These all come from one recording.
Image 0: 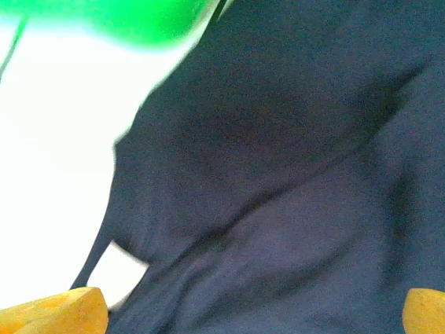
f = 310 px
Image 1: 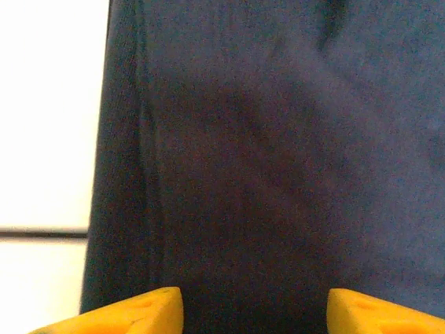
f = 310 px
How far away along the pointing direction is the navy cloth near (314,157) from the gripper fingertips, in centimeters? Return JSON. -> {"answer_cm": 3.8}
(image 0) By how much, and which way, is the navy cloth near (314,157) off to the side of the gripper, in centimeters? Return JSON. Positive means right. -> {"right_cm": 3.6}
